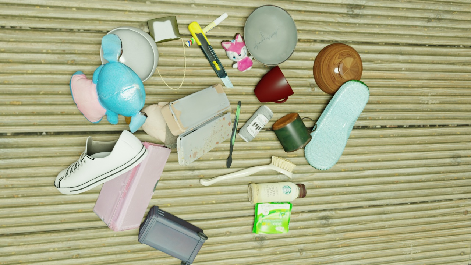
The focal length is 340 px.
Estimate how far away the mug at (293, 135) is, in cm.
92.3
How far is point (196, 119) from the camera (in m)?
0.792
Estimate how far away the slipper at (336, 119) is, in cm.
96.0
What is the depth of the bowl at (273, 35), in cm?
88.6
